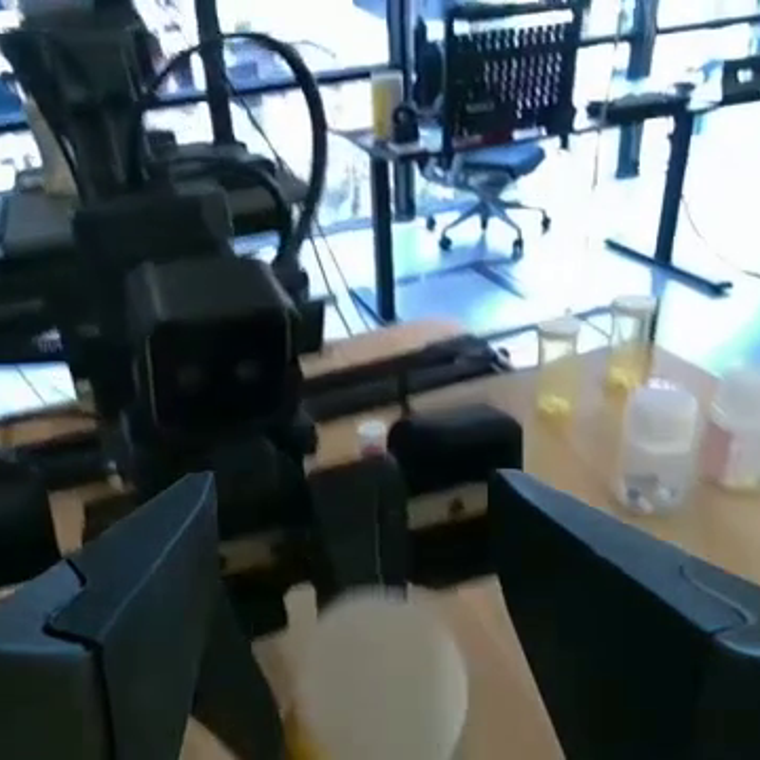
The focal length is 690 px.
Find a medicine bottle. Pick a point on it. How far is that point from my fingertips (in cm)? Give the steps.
Where the fingertips would meet: at (364, 496), depth: about 10.9 cm
Medicine bottle: at (752, 402), depth: about 33.6 cm
Forward = object depth - fingertip depth = 33.6 - 10.9 = 22.7 cm
Right of the fingertips: about 21.4 cm
Down from the fingertips: about -0.7 cm
Total distance = sqrt(forward^2 + right^2 + down^2) = sqrt(22.7^2 + 21.4^2 + (-0.7)^2) = 31.2 cm
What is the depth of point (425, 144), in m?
2.287
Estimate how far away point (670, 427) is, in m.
0.326
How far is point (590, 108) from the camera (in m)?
2.455
